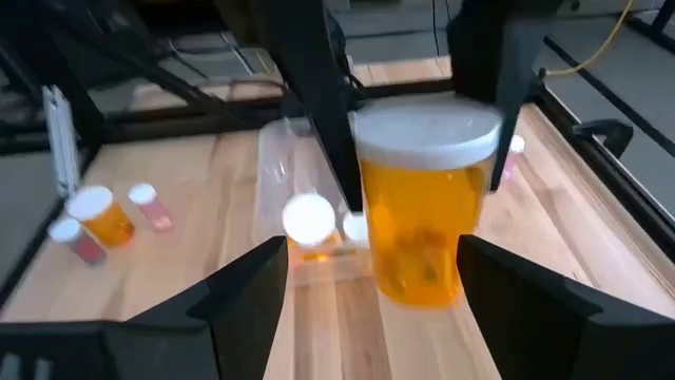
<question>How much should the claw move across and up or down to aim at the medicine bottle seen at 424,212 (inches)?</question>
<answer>Right by 0.6 inches, up by 0.4 inches</answer>
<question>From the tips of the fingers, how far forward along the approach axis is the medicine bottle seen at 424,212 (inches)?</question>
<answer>0.3 inches</answer>
